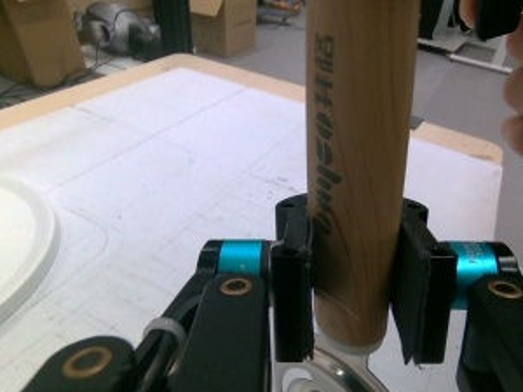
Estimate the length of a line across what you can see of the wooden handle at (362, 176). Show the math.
Real size ~ 2.1 cm
Opposite edges: (309, 176), (403, 176)
Size in pixels = 403 - 309 = 94 px
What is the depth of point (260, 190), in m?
0.373
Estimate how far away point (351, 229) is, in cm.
8.5
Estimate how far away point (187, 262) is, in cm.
29.1
